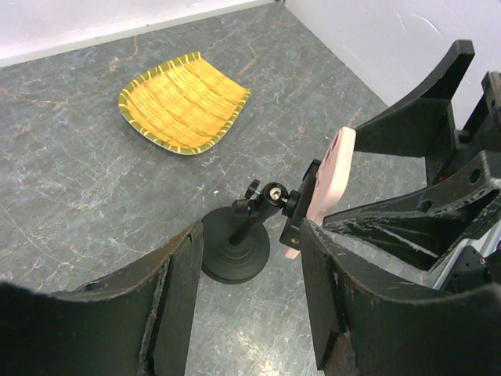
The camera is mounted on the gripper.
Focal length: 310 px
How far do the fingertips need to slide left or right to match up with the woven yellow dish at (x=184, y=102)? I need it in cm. My estimate is 12.0 cm left.
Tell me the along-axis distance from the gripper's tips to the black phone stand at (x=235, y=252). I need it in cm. 12.3 cm from the fingertips.
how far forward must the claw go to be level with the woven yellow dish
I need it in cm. Roughly 37.5 cm.
